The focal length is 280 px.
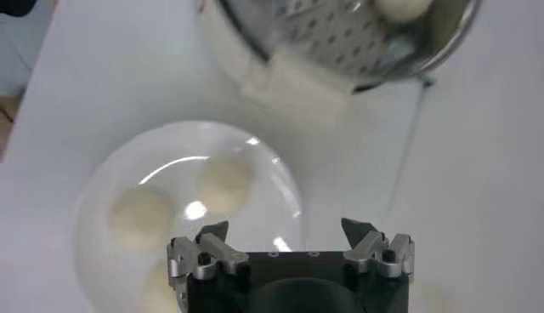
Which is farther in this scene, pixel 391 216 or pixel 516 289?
pixel 516 289

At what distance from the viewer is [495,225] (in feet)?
2.04

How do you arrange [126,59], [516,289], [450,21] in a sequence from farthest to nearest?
1. [516,289]
2. [126,59]
3. [450,21]

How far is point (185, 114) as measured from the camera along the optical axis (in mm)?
395

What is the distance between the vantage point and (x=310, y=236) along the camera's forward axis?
18.68 inches

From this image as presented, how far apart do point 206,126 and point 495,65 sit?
61.5 cm

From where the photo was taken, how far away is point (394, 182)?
53.4cm

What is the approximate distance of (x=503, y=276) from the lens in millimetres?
642

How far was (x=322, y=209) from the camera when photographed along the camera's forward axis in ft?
1.58

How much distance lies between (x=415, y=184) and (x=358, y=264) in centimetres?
45.4

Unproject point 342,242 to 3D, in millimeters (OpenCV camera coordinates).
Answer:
(120, 147, 499)

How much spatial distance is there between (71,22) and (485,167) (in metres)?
0.78

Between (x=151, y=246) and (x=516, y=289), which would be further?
(x=516, y=289)

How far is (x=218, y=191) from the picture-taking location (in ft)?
1.36

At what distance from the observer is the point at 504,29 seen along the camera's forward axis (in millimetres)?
593

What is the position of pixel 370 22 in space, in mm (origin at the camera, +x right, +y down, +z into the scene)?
(111, -160, 328)

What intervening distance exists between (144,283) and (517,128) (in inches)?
31.22
